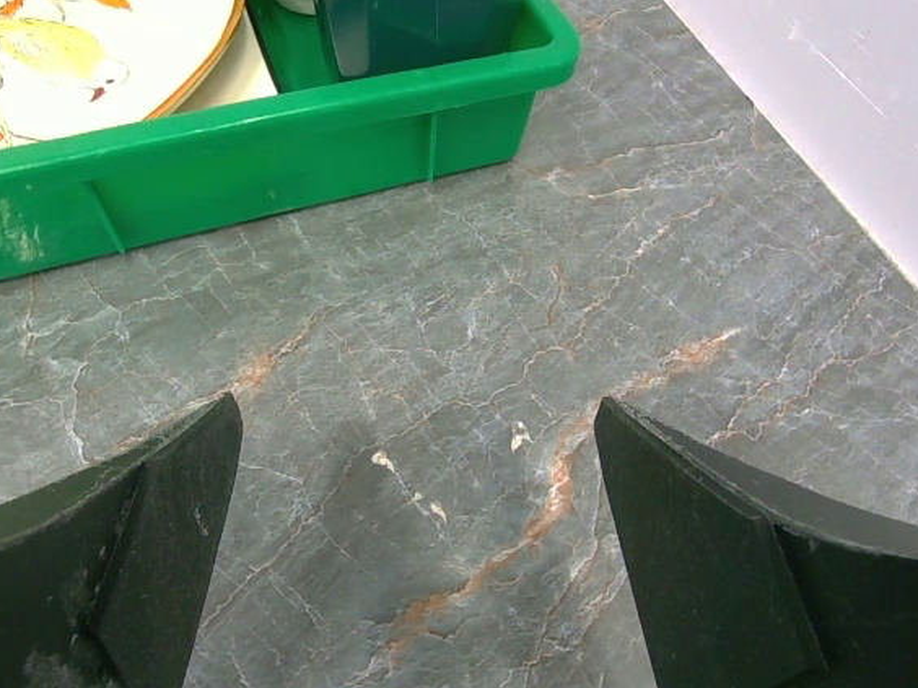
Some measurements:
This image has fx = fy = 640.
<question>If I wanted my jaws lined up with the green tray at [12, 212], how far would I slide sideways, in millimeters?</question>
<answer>136 left</answer>
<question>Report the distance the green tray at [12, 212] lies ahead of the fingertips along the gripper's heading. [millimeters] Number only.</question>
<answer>85</answer>
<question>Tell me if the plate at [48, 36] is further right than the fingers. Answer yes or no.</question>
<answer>no</answer>
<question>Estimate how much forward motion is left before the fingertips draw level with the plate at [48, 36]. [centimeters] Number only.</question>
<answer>20.6</answer>
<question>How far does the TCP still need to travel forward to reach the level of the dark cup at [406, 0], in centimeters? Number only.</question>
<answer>14.6</answer>
